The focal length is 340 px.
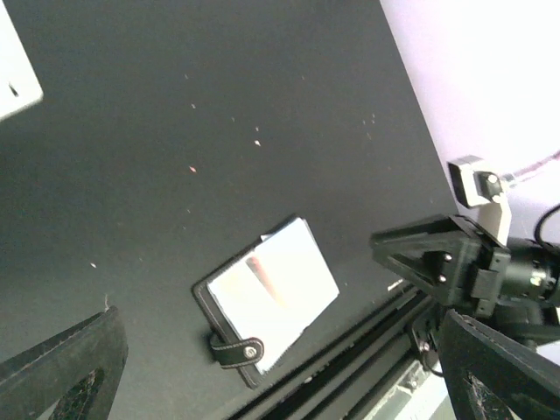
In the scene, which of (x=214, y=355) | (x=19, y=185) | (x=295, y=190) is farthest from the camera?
(x=295, y=190)

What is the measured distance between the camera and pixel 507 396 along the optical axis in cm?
6.8

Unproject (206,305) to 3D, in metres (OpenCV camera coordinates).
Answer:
(-0.061, 0.077, 0.284)

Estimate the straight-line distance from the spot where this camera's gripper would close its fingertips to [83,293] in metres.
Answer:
0.191

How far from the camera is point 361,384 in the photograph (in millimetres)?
385

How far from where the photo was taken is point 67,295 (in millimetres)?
224

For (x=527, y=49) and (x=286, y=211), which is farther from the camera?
(x=527, y=49)

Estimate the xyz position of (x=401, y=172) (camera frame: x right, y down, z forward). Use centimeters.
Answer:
(20.5, -6.8, 58.6)

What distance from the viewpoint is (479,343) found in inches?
2.98

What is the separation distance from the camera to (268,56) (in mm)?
432

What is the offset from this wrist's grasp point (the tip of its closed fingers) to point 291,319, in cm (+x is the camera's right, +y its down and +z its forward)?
(1.0, 7.1, 23.8)

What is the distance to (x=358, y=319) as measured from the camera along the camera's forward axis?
415mm

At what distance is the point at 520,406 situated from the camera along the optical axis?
0.064 m

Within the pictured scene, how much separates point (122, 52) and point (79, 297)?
0.208 meters

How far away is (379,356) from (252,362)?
22.1cm

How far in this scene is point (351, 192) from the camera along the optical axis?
0.471 metres

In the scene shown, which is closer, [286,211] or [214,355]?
[214,355]

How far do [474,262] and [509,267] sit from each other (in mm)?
36

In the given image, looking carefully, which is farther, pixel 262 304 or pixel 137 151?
pixel 262 304

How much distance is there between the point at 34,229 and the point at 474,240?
33.0cm

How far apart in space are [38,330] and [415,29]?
2.899 feet

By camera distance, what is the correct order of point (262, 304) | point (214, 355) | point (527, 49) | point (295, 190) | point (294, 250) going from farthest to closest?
point (527, 49) → point (295, 190) → point (294, 250) → point (262, 304) → point (214, 355)

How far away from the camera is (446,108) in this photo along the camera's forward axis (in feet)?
2.506

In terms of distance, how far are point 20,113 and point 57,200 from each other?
6.5cm

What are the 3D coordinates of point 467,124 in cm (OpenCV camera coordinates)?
(40.5, -19.0, 74.0)

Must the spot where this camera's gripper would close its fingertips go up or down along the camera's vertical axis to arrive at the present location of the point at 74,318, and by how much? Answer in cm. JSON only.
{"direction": "down", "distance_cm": 3.6}

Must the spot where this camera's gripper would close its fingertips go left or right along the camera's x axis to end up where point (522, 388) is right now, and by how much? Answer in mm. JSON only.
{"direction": "right", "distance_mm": 44}
